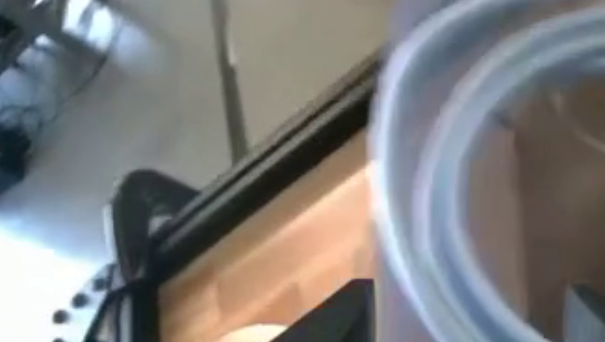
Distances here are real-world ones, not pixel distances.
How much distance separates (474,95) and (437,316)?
6.8 centimetres

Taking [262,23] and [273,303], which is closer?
[273,303]

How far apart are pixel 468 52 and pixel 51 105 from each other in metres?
3.31

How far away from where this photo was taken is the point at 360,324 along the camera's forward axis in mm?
88

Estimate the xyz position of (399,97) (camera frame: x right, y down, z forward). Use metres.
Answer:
(0.029, -0.022, 0.177)

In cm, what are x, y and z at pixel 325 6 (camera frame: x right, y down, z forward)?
(8.5, -54.2, 203.7)

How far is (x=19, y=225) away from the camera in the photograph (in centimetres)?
294.9

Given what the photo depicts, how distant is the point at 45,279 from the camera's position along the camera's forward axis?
2546mm

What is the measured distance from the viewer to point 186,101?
2.40 meters

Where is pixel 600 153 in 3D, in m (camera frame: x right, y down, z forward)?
(0.112, -0.007, 0.211)

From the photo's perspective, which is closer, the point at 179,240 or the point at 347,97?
the point at 347,97

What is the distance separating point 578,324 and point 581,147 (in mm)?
144

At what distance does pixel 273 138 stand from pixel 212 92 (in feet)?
6.55

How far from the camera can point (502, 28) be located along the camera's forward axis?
186 mm

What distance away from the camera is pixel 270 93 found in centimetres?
203.6

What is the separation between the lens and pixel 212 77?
2344mm

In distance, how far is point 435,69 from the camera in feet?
0.60

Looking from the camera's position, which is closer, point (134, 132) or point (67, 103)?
point (134, 132)

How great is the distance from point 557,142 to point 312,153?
0.14m

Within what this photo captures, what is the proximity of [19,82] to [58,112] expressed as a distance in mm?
328

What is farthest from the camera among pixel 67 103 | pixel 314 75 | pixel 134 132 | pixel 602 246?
pixel 67 103

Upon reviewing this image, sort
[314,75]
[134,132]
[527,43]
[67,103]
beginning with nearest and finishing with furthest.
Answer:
[527,43] < [314,75] < [134,132] < [67,103]

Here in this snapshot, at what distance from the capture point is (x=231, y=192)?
346mm
